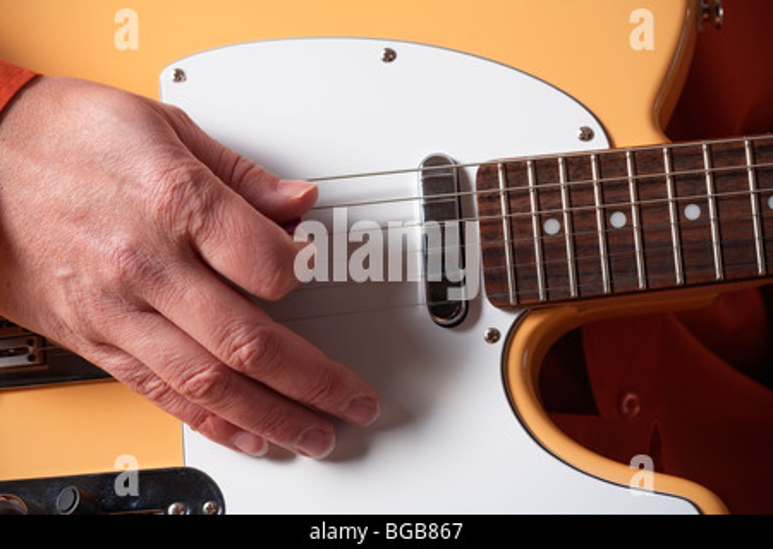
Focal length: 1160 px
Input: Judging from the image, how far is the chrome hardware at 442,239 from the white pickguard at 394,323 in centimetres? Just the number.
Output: 3.9
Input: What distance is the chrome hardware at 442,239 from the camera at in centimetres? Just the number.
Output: 46.0
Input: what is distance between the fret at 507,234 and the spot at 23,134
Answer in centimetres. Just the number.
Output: 19.4
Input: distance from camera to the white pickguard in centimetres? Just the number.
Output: 46.4
